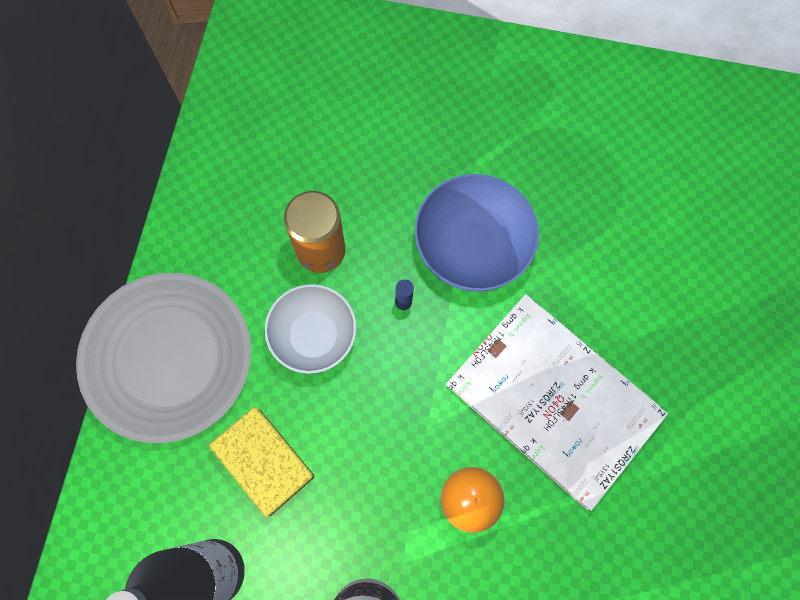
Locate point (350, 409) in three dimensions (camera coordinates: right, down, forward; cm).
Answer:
(-6.2, 13.7, 89.7)

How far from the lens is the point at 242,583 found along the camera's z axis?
0.84m

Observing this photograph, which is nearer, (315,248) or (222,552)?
(222,552)

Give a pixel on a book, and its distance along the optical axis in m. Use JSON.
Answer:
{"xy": [557, 401], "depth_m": 0.888}

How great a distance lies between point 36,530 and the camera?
4.144 feet

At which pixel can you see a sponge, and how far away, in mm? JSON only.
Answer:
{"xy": [261, 461], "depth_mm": 849}

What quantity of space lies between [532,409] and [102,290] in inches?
34.14

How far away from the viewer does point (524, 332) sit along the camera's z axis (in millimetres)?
911

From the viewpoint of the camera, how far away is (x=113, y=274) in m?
1.37

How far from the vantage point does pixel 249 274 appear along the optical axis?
3.090 ft

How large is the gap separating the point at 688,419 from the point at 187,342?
0.64 m

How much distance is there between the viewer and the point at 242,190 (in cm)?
97.4

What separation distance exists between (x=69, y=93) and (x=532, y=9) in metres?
0.71

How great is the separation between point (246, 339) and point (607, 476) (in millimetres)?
474

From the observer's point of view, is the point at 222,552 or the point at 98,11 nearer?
the point at 222,552

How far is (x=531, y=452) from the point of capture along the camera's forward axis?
2.857ft

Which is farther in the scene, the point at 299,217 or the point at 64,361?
the point at 64,361

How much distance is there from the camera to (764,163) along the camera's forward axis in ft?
3.28

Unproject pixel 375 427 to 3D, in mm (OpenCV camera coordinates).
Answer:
(-31, 159, 891)
